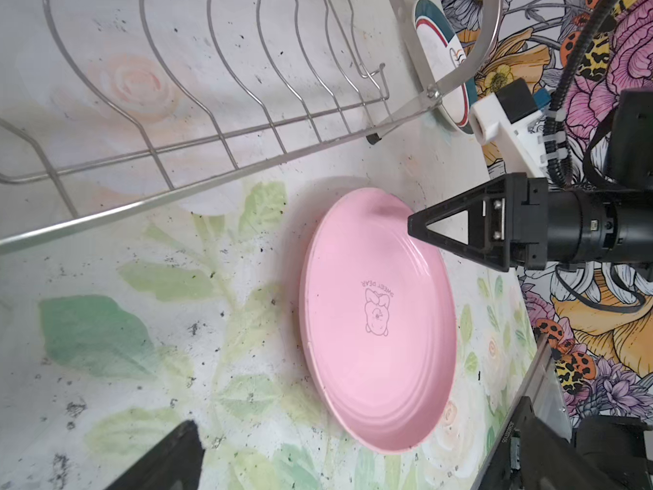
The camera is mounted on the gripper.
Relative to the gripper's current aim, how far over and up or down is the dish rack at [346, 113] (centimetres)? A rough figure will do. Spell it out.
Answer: two centimetres left / six centimetres up
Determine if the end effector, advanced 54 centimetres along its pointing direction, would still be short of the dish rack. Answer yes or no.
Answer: no
